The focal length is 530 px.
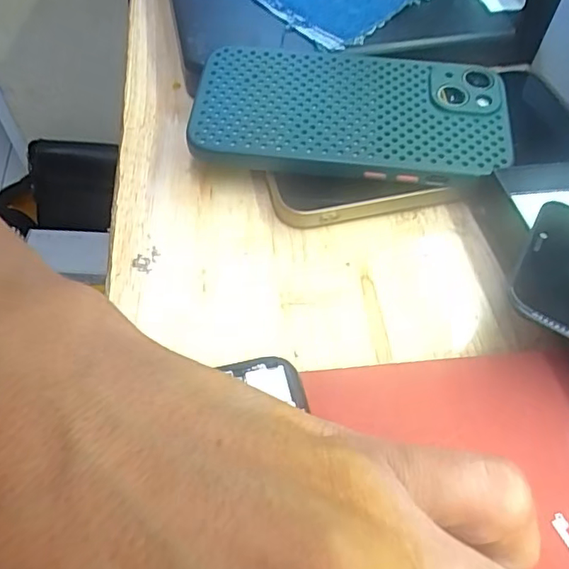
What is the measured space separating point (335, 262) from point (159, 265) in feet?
0.252

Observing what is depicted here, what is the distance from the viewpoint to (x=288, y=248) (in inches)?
9.27

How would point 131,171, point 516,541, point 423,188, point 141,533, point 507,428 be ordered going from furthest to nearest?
point 131,171 > point 423,188 > point 507,428 > point 516,541 > point 141,533

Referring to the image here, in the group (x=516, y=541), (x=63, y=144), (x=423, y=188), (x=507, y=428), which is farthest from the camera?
(x=63, y=144)

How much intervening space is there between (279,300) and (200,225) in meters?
0.056

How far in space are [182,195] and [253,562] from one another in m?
0.200

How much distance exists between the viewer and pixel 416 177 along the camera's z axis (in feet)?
0.761

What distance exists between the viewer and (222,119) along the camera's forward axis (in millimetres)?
243

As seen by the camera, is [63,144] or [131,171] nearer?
[131,171]

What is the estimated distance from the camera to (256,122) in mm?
240

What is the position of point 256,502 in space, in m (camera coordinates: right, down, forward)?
(-0.005, 0.035, 0.085)

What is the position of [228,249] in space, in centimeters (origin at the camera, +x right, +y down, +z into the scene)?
(-2.5, -1.6, 23.4)

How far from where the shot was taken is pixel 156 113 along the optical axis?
0.926 feet

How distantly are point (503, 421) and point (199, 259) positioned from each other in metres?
0.136

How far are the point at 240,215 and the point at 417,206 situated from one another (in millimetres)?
82

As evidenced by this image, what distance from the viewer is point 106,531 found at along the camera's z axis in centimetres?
8.4

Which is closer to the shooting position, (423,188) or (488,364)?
(488,364)

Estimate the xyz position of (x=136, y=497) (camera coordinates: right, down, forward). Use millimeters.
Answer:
(-24, 35, 86)

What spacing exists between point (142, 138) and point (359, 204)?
0.399 ft

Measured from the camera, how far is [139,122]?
11.01 inches

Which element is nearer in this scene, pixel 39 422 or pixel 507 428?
pixel 39 422

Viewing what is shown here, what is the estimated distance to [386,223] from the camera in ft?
0.794

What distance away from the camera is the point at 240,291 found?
0.223 m
